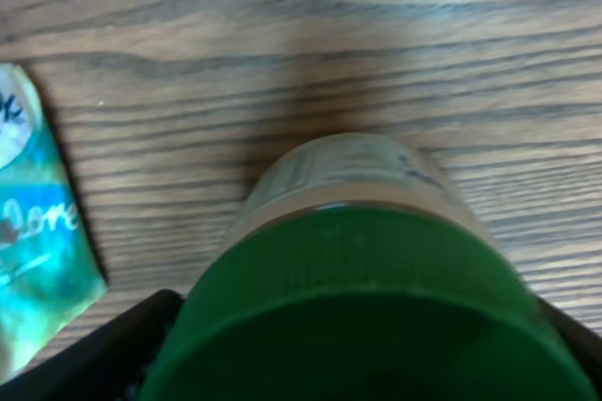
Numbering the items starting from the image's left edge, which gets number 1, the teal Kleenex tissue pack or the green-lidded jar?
The teal Kleenex tissue pack
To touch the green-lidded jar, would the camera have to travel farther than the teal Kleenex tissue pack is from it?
No
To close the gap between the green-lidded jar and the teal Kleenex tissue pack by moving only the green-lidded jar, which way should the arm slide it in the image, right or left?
Left
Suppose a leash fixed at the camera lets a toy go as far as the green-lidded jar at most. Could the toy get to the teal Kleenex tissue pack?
No
